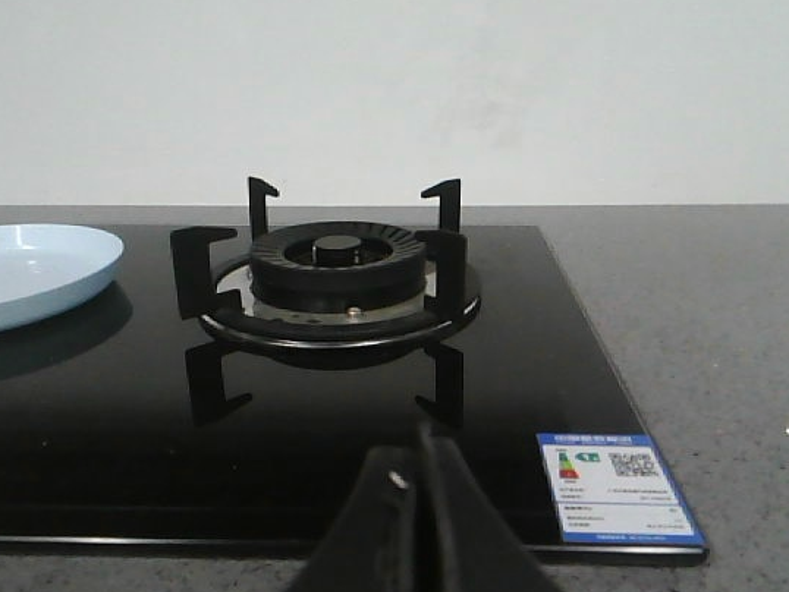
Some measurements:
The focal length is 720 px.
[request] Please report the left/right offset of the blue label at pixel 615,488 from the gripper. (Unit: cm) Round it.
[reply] right 7 cm
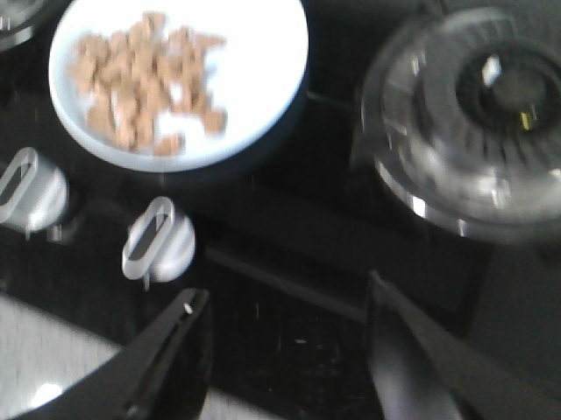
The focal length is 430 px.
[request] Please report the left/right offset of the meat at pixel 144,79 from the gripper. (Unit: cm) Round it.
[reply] left 10 cm
